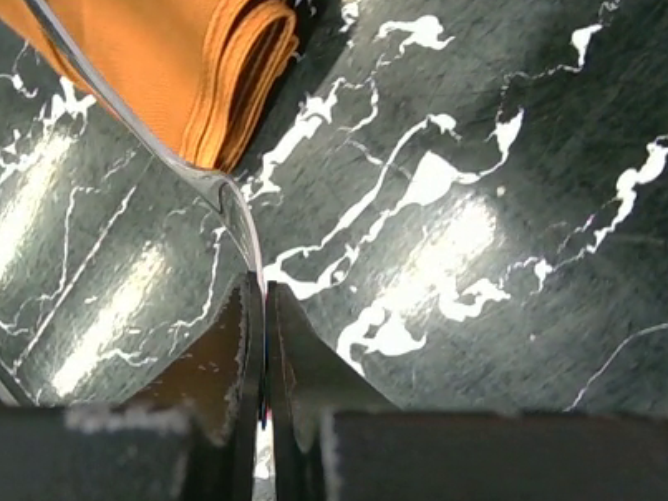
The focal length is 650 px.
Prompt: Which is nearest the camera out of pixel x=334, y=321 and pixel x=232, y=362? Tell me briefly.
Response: The nearer one is pixel x=232, y=362.

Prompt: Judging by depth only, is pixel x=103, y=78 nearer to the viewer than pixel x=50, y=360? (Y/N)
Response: Y

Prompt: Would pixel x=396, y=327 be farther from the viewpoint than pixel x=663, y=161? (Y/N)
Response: Y

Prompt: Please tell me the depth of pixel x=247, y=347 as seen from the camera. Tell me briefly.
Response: The camera is 100 mm from pixel x=247, y=347.

